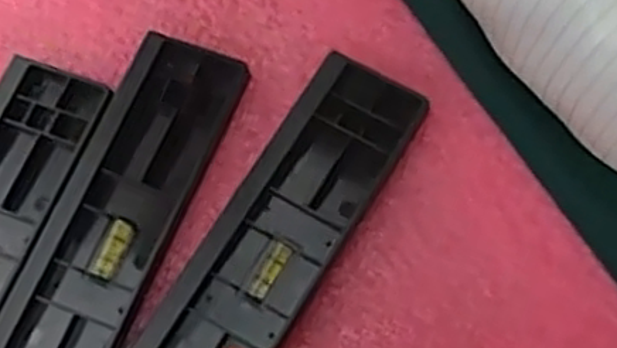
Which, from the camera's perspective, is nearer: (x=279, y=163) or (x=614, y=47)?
(x=614, y=47)

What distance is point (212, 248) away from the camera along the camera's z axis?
1.029 feet

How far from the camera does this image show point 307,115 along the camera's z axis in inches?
12.78

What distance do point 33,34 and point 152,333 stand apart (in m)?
0.13

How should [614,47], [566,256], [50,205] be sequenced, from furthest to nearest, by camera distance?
[50,205] → [566,256] → [614,47]

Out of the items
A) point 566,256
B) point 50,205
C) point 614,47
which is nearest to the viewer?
point 614,47

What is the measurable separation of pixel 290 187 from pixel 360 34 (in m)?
0.07

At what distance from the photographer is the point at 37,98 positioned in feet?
1.14

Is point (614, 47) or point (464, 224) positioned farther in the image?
point (464, 224)

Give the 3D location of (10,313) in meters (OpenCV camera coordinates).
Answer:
(-0.100, 0.047, 0.318)

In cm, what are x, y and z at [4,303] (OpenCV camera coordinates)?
(-10.2, 4.4, 31.9)

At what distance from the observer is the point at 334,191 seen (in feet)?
1.03

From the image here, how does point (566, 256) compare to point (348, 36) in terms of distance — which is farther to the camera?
point (348, 36)

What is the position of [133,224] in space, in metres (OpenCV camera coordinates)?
(-0.061, 0.018, 0.327)

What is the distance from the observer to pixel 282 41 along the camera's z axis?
346 mm

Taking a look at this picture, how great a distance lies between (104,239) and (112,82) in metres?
0.06

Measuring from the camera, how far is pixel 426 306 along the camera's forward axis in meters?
0.30

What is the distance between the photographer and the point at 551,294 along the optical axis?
0.30 m

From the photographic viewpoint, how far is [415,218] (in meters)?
0.31

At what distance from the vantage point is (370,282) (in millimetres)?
309

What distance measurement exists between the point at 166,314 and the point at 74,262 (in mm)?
42

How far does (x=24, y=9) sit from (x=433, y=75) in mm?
163

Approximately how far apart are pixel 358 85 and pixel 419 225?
55 millimetres
